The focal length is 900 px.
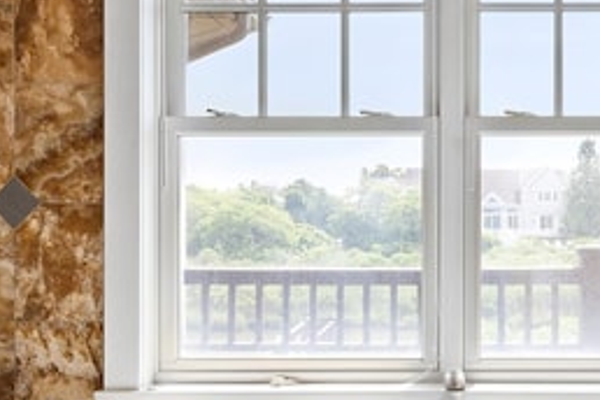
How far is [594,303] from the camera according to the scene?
2.25m

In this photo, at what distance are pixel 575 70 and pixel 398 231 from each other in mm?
620

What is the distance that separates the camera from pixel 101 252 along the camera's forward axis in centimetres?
235

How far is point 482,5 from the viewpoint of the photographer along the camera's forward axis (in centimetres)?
228

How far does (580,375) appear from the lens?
7.25ft

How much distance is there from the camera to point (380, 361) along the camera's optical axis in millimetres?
2326

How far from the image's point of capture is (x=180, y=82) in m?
2.44

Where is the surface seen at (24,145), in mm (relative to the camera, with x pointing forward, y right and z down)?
(2378, -656, -132)

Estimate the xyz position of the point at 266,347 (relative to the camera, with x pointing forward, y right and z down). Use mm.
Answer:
(2417, -81, 389)

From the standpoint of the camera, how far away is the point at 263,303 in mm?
2415

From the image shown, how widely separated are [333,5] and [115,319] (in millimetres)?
958

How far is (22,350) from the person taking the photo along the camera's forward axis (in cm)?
240

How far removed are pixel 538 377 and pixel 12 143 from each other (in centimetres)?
143

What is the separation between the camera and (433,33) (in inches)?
90.8

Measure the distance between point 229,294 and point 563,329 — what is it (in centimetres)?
88

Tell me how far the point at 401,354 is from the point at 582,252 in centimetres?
54

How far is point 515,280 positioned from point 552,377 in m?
0.27

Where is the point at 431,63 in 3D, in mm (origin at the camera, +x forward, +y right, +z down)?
(2307, 340, -352)
